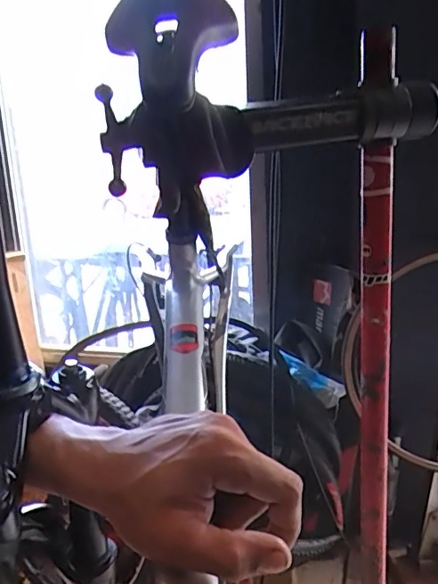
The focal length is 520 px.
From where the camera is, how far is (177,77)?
46.4 centimetres

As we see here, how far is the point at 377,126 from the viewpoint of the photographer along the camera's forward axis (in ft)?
2.141

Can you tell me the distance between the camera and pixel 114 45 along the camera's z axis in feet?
1.716

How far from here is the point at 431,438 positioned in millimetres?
1483

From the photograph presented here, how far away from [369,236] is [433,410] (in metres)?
0.973

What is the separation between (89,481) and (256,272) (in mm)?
1495

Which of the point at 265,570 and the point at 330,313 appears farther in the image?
the point at 330,313

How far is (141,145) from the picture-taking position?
55.8cm

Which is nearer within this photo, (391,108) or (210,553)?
(210,553)

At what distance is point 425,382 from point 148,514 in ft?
4.412

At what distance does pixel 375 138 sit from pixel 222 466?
50.1 cm

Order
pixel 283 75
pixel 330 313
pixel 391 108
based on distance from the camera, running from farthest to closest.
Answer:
1. pixel 330 313
2. pixel 283 75
3. pixel 391 108

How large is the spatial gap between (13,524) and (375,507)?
63.0cm

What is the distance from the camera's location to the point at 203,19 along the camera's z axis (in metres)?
0.504

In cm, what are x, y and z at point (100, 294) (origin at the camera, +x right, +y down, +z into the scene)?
(-54.2, 1.3, 236.3)

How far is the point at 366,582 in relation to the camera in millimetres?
826

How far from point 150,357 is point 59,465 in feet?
4.903

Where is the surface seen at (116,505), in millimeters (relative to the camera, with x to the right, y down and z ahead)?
(-59, 123, 295)

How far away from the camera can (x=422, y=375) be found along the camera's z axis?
146.6 cm

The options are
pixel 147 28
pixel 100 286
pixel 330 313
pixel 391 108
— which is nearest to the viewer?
pixel 147 28

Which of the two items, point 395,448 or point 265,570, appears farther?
point 395,448

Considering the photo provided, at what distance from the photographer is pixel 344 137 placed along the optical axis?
0.623 m

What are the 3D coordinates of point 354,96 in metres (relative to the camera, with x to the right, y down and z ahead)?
(0.170, -0.244, 0.658)
